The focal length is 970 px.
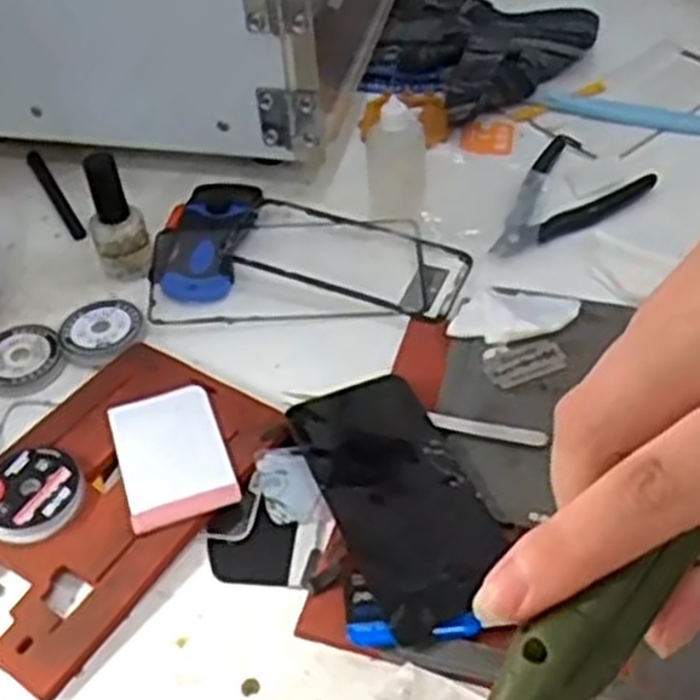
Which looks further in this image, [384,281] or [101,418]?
[384,281]

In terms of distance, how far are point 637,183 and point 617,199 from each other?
0.017 m

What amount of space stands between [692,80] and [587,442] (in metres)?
0.553

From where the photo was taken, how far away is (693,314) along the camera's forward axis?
23.1 centimetres

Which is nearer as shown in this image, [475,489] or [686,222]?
[475,489]

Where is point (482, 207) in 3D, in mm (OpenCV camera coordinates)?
(80, -86, 581)

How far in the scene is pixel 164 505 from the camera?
44.4 centimetres

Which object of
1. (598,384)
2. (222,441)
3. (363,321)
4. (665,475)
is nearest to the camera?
(665,475)

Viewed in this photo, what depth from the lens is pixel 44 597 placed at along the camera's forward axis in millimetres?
426

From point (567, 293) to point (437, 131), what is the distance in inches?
6.84

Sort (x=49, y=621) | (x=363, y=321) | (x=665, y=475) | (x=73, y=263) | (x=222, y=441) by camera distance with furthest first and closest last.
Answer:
(x=73, y=263) > (x=363, y=321) > (x=222, y=441) > (x=49, y=621) > (x=665, y=475)

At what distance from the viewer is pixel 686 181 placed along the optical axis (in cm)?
61.0

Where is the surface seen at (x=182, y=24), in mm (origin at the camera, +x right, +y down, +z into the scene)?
(-98, -190, 555)

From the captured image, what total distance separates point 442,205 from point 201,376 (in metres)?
0.184

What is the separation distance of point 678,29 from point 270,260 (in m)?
0.394

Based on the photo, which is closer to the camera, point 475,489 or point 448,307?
point 475,489

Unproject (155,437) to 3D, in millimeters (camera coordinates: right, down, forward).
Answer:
(-95, 43, 474)

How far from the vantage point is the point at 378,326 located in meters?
0.527

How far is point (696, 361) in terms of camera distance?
0.221 m

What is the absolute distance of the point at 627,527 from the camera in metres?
0.213

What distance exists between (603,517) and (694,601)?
0.048 metres

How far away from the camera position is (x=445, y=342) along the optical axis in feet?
1.670

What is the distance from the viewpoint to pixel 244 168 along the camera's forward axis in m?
0.630
